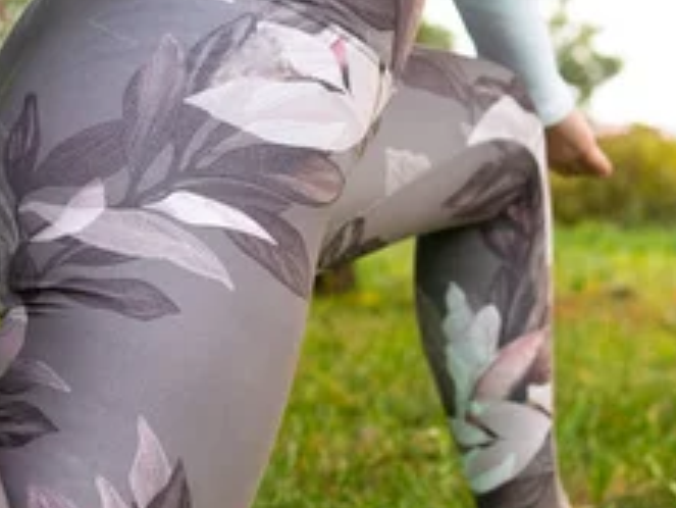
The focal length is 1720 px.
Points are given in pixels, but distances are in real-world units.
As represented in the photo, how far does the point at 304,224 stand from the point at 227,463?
23cm

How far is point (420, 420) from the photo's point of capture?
3.49 meters

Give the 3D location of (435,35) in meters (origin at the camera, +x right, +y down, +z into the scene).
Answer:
(1.74, -3.90, 31.10)

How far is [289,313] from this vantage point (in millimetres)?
1470

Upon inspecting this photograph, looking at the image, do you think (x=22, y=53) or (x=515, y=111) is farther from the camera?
(x=515, y=111)

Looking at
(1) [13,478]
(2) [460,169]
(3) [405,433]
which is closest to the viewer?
(1) [13,478]

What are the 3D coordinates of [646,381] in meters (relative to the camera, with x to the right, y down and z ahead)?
(0.69, 0.29, 3.87)

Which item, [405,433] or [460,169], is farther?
[405,433]

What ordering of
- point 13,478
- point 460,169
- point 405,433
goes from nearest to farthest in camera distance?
point 13,478 < point 460,169 < point 405,433

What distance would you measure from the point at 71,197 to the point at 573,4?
62.4 ft

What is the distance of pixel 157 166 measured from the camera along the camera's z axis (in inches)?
56.1

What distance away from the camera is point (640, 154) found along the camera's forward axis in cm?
1227

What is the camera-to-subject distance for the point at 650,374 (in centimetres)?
397

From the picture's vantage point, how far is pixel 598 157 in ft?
7.41

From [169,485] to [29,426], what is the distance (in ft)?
0.40

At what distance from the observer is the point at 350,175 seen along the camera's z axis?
1.68m

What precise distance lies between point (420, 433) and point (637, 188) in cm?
909

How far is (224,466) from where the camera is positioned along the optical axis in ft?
4.65

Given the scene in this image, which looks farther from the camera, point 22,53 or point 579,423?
point 579,423

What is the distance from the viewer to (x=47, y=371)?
137cm

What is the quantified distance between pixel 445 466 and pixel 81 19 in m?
1.73

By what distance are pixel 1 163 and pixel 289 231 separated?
0.25 meters

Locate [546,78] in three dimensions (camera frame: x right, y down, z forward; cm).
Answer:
(26, -22, 218)
